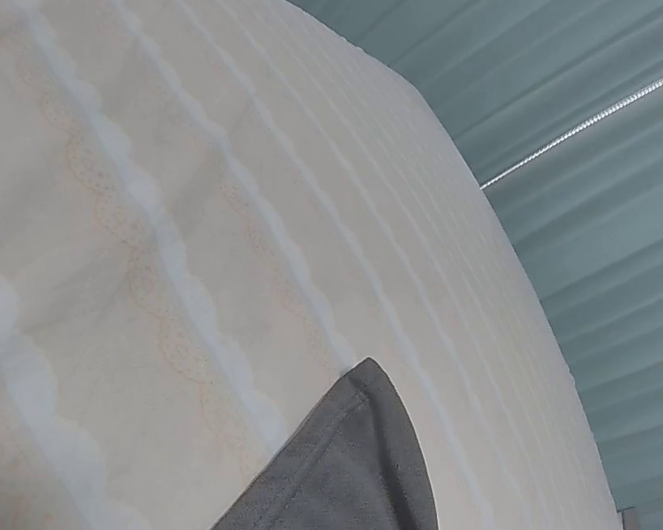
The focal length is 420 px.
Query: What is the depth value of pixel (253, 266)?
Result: 8.1 inches
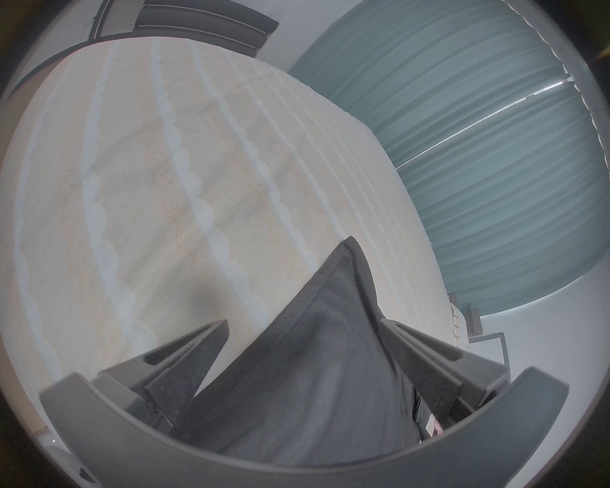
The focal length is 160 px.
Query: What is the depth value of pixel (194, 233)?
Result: 4.2 inches
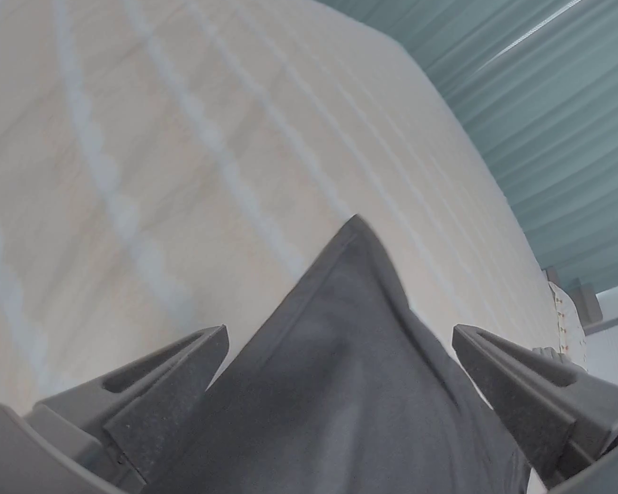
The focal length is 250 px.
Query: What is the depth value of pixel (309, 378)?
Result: 5.9 inches
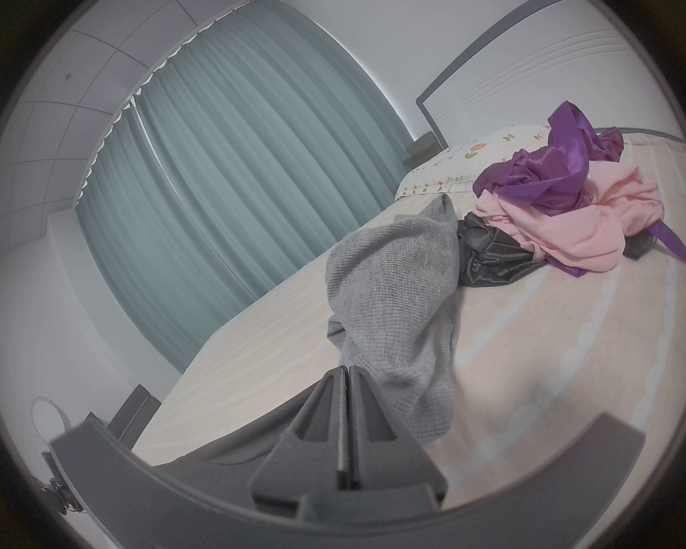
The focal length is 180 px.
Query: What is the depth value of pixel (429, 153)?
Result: 40.1 inches
